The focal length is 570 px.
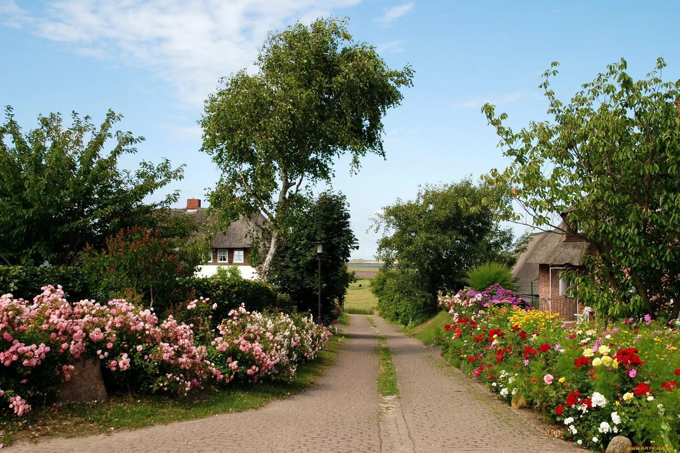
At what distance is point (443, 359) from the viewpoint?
18.2 meters

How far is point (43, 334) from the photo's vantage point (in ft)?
24.9

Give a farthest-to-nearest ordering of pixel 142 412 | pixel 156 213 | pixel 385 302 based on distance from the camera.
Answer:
pixel 385 302, pixel 156 213, pixel 142 412

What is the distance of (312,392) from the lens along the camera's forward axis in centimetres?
1138

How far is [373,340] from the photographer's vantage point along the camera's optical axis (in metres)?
27.3

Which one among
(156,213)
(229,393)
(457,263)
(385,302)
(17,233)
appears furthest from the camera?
(385,302)

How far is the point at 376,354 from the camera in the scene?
20.2 m

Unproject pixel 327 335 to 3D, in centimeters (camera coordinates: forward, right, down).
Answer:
(1905, -43, 367)

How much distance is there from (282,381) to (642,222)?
7.79 metres

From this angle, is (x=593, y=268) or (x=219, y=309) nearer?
(x=593, y=268)

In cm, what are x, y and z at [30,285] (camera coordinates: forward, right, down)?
(1076, -587, 111)

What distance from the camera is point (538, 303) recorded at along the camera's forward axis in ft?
95.9

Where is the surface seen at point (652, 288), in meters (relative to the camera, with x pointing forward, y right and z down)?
(11.34, 6.25, 1.25)

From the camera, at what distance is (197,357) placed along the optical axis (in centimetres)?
927

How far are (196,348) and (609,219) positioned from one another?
841 centimetres

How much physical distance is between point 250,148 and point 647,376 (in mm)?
17658

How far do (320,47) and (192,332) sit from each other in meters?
14.7

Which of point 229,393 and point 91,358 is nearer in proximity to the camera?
point 91,358

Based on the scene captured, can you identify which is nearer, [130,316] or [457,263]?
[130,316]

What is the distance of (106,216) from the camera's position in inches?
607

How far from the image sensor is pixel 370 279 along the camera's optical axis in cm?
6344

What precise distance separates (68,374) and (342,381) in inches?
275

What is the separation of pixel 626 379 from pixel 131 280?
933cm
